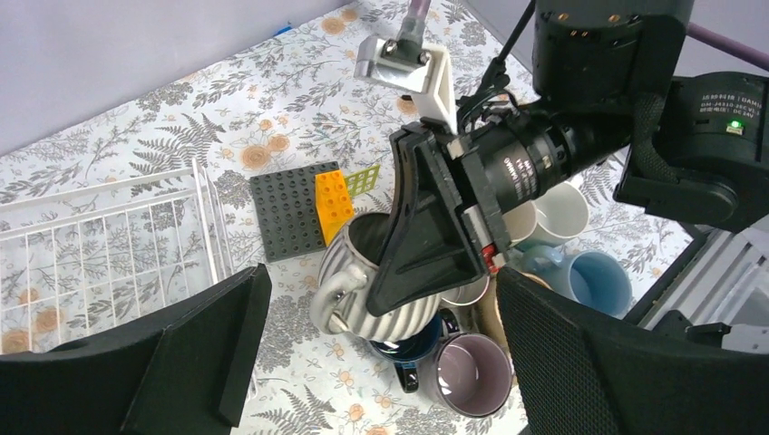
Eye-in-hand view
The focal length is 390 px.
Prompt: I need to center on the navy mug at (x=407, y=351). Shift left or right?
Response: Right, no doubt.

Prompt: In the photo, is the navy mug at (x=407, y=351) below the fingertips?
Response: Yes.

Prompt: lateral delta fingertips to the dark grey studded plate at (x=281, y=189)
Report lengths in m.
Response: About 0.148 m to the left.

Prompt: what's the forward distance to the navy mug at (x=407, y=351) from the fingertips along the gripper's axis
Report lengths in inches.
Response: Something like 3.6 in.

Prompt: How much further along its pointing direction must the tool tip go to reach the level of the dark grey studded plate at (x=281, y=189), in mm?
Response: It's 310 mm.

